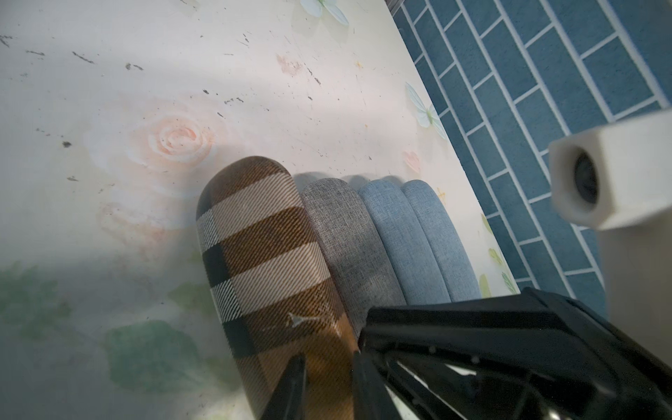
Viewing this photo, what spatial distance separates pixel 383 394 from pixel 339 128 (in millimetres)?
244

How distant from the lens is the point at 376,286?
17.1cm

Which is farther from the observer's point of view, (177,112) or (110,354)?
(177,112)

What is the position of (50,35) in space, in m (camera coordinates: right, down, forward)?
(-0.164, -0.106, 0.139)

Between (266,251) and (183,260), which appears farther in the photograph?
(183,260)

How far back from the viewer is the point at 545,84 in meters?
0.370

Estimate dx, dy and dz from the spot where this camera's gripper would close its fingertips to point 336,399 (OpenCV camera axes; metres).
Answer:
(0.003, 0.010, -0.009)

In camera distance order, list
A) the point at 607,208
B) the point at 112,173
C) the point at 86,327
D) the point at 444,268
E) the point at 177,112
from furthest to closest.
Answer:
1. the point at 444,268
2. the point at 177,112
3. the point at 112,173
4. the point at 86,327
5. the point at 607,208

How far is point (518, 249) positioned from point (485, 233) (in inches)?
4.26

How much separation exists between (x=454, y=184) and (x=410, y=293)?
26.9 centimetres

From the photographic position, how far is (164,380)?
0.122 meters

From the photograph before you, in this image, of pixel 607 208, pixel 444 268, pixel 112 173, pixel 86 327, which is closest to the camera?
pixel 607 208

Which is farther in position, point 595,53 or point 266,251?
point 595,53

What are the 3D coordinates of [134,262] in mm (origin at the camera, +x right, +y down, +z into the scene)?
(-107, 19, 129)

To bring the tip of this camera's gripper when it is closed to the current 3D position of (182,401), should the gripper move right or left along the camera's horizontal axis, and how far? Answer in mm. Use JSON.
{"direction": "left", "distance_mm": 77}

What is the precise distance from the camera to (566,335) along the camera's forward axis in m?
0.083

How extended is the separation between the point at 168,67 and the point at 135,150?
7.1cm

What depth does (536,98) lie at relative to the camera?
1.254ft

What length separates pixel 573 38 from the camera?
0.339 metres

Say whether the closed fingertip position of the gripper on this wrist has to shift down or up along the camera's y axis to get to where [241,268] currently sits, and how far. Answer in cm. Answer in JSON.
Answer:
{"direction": "up", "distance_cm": 3.4}

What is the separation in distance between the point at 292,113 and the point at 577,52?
0.431m

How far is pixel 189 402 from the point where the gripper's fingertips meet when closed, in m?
0.088

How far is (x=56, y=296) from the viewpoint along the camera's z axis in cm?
11.0

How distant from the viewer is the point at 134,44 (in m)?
0.165

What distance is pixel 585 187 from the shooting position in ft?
0.261

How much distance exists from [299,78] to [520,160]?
40.6 centimetres

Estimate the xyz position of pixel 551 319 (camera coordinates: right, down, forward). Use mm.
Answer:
(90, 35, 94)
